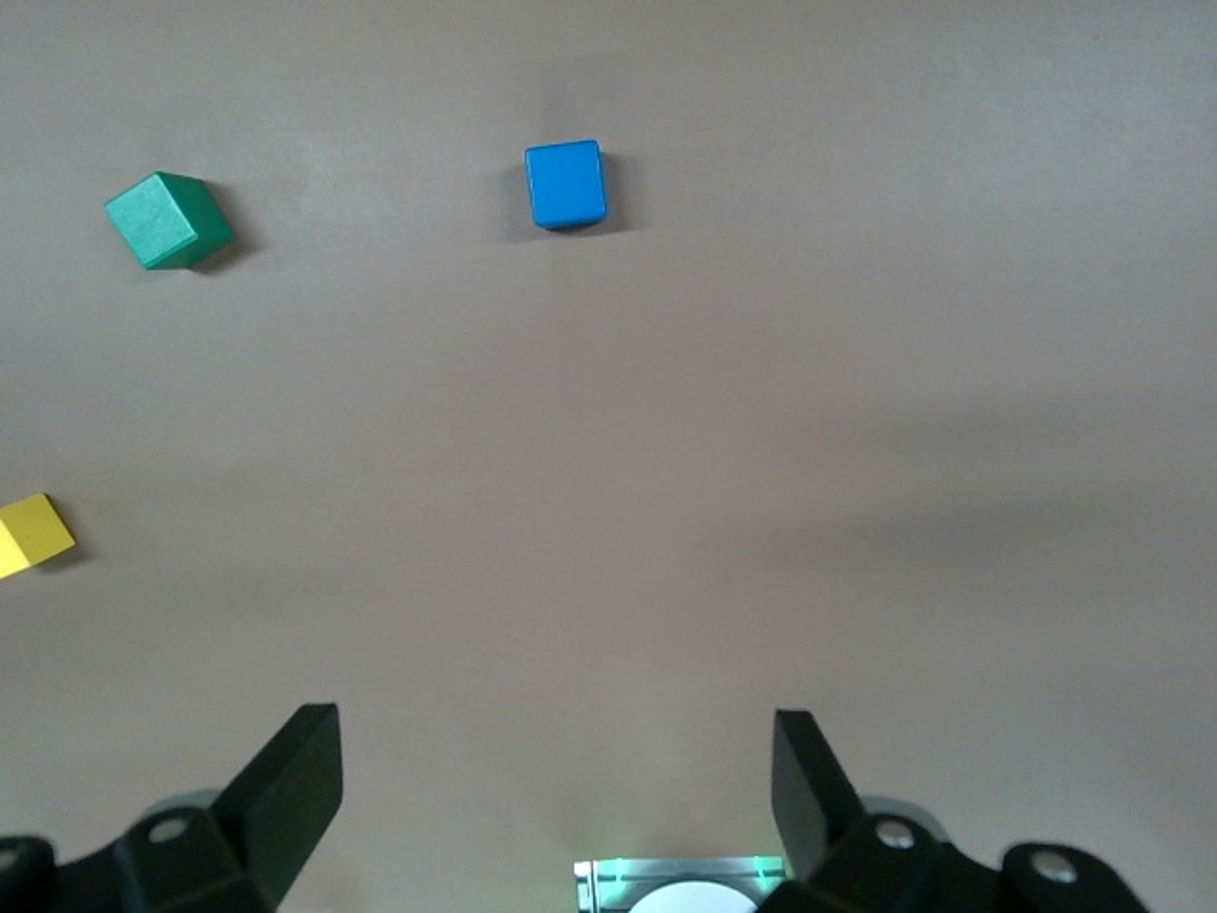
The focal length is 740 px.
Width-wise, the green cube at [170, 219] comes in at 2.7 inches.
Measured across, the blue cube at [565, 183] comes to 2.0 inches.
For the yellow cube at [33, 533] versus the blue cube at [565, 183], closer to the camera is the blue cube.
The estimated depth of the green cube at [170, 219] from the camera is 19.7 inches.
